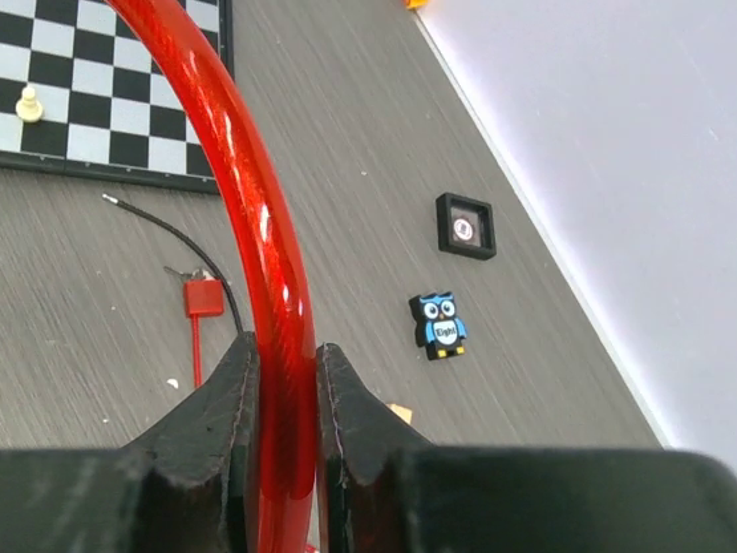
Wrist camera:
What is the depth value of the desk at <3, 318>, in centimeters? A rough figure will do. 43
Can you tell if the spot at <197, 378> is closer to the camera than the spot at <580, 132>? yes
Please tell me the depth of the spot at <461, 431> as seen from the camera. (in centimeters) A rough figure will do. 62
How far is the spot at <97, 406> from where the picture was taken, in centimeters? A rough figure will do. 44
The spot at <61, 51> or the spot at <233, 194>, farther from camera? spot at <61, 51>
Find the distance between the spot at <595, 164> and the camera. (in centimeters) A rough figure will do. 72
